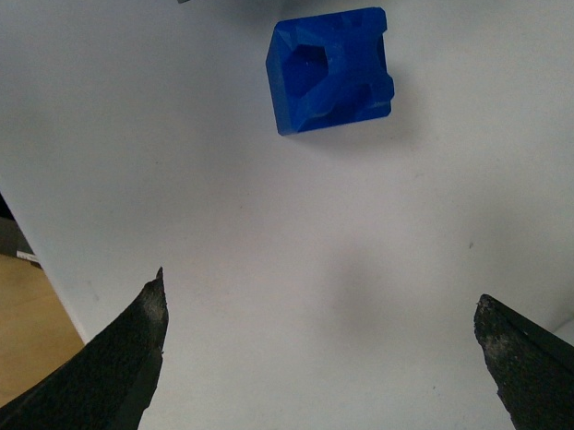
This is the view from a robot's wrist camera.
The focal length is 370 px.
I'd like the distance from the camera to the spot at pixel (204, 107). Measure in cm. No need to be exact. 22
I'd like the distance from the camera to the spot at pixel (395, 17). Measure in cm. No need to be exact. 23
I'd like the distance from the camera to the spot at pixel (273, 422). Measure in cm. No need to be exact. 25
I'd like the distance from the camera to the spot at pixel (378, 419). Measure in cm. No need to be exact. 27
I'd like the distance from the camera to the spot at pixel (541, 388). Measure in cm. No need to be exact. 8
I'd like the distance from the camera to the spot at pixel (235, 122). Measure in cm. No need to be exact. 22
